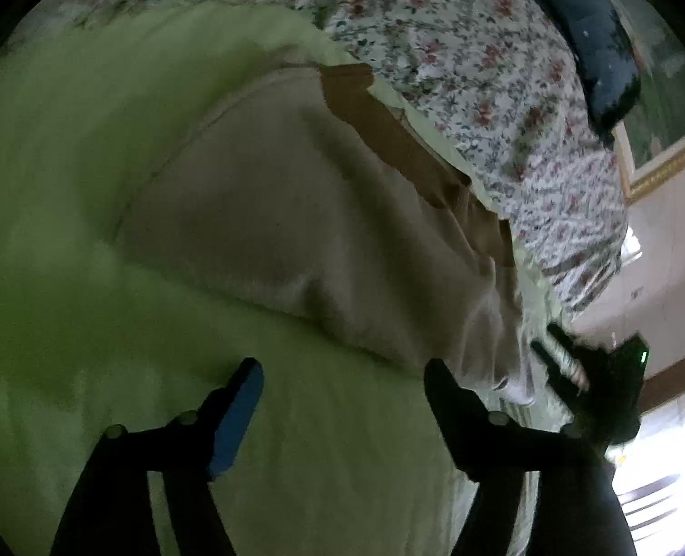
what depth is the surface at column 385, row 455 at
Use cm. Just the number.
14.6
Need the closer of the surface at column 447, row 296 and the surface at column 205, row 166 to the camera.
surface at column 205, row 166
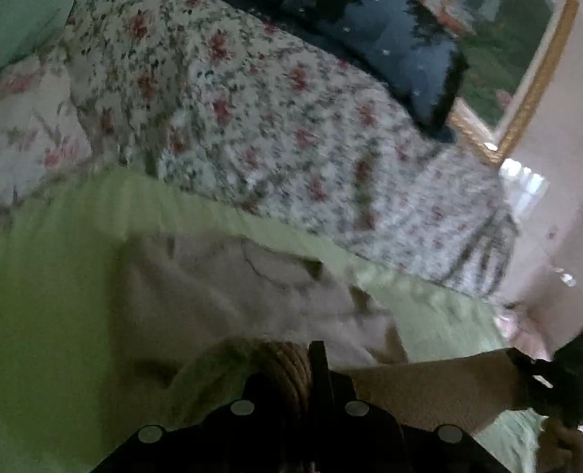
what depth is the surface at column 354, row 340 at
Use cm. Just the number.
46.8
Need the closer of the surface at column 379, row 102 and the surface at column 193, row 262 to the camera.
surface at column 193, row 262
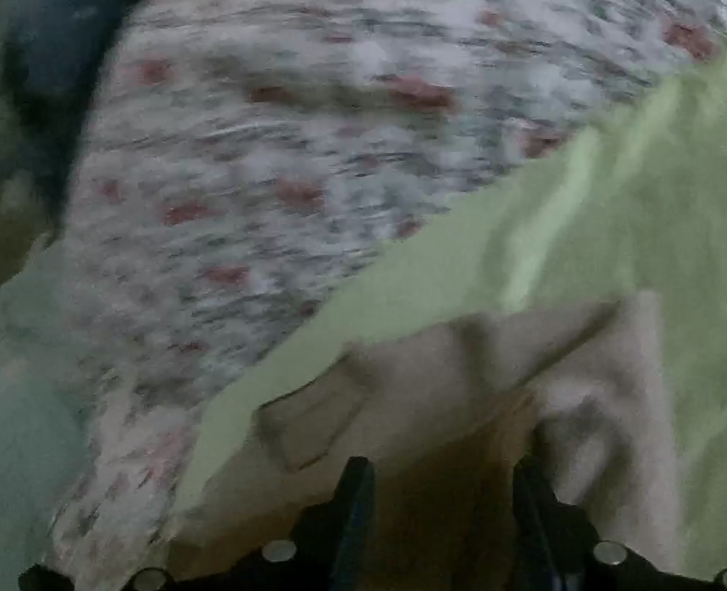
what depth is the surface at column 364, row 169 at
Use cm. Just the number.
35.6
Need the closer of the surface at column 283, row 256 and the surface at column 661, row 530 to the camera.
surface at column 661, row 530
